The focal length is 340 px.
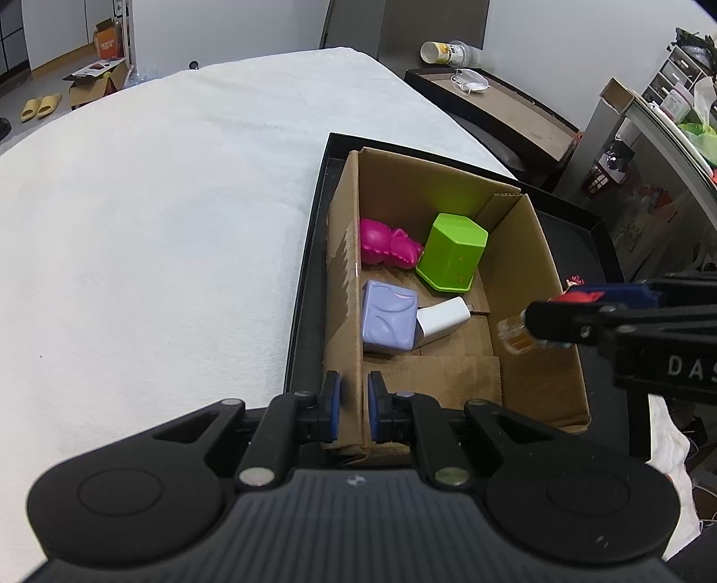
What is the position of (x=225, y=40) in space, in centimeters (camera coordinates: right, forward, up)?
(-57.4, 106.3, 115.7)

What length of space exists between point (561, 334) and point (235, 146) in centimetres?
38.0

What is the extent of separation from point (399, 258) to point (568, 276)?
25.6 cm

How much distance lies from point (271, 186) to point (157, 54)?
1330 millimetres

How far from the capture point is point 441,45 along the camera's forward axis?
2.065 ft

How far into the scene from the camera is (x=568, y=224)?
0.41 metres

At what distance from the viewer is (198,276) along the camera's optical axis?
0.854ft

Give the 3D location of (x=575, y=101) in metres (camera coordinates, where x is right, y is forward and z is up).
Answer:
(0.604, 0.639, 0.543)

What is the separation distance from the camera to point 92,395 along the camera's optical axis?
0.621 feet

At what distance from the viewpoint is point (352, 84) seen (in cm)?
48.1

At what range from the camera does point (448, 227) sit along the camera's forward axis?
0.852ft

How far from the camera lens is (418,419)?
0.09 metres

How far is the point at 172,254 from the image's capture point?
26.4 cm

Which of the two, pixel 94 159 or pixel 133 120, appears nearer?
pixel 94 159

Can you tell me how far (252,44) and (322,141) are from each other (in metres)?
1.33

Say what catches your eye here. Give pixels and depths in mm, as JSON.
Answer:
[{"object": "green hexagonal container", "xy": [453, 250], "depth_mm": 253}, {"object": "white-covered table", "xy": [157, 224], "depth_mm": 275}, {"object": "black tray", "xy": [309, 250], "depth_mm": 281}, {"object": "white charger", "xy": [442, 321], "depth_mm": 242}, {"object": "pink toy", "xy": [387, 244], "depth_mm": 266}, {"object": "cardboard box", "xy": [542, 287], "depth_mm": 225}]

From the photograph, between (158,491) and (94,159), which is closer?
(158,491)

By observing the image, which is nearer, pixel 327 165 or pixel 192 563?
pixel 192 563
